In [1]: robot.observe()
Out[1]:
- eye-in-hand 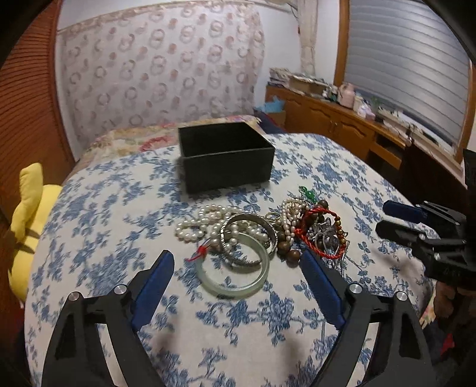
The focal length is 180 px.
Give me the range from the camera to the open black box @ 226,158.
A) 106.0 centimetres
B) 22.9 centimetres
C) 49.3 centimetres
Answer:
B) 22.9 centimetres
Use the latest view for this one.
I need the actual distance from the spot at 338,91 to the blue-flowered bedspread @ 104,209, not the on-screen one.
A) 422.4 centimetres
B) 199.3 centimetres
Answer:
B) 199.3 centimetres
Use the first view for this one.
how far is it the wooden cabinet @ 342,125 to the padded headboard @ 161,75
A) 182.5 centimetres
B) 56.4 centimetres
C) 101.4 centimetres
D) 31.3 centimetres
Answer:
A) 182.5 centimetres
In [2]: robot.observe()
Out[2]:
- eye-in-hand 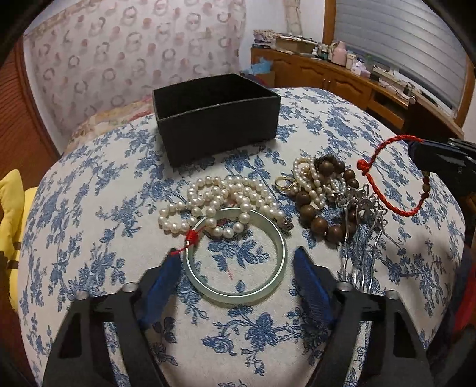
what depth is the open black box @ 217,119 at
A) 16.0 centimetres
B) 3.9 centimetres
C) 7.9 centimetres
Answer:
A) 16.0 centimetres
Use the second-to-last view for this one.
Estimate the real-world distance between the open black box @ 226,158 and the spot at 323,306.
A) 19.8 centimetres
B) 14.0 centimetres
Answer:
A) 19.8 centimetres
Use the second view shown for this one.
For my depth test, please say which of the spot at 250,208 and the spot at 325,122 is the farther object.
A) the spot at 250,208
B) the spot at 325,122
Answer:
B) the spot at 325,122
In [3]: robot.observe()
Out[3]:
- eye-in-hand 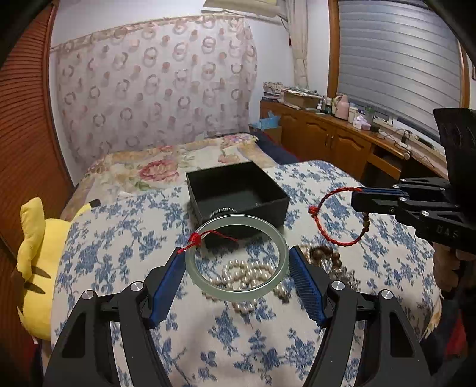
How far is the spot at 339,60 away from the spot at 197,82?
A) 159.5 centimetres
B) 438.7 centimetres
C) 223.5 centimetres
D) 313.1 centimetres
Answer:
A) 159.5 centimetres
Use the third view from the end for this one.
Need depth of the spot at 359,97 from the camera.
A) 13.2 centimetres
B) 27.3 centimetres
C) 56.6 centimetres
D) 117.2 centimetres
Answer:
D) 117.2 centimetres
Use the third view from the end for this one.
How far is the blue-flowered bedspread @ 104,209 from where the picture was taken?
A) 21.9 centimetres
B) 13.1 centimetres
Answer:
A) 21.9 centimetres
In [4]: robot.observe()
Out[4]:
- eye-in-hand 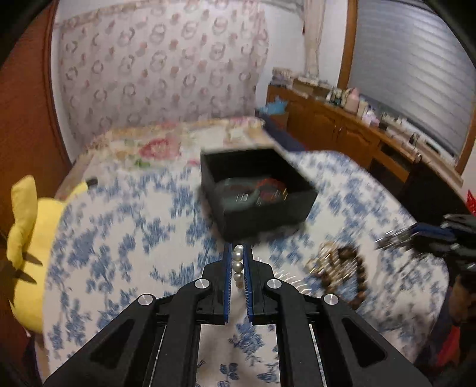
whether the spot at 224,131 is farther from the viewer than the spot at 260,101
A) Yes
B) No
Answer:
B) No
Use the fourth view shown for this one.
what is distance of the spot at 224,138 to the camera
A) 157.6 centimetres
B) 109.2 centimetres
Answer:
B) 109.2 centimetres
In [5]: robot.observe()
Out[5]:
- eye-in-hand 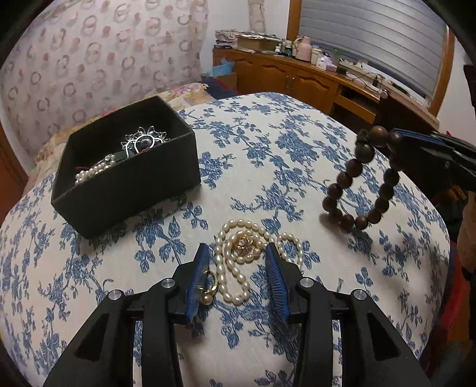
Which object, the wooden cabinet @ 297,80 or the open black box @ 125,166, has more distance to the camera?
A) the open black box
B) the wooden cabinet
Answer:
B) the wooden cabinet
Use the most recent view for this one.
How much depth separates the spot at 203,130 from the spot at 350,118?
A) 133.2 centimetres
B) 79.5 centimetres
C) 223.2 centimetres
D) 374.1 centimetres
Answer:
B) 79.5 centimetres
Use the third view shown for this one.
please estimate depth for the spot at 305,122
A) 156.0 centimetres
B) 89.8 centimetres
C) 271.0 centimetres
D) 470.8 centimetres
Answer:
A) 156.0 centimetres
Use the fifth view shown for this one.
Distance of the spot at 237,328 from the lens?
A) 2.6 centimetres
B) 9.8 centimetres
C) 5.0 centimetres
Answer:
B) 9.8 centimetres
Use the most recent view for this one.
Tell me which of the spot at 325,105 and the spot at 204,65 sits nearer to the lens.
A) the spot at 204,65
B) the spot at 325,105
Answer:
B) the spot at 325,105
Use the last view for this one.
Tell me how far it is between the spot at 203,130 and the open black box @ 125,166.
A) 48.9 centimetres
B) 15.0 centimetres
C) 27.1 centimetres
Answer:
B) 15.0 centimetres
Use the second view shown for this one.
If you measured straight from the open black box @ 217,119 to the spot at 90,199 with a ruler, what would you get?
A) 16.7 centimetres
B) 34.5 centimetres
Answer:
A) 16.7 centimetres
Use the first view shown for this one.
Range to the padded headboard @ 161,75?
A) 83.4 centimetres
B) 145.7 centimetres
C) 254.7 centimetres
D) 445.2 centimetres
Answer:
B) 145.7 centimetres
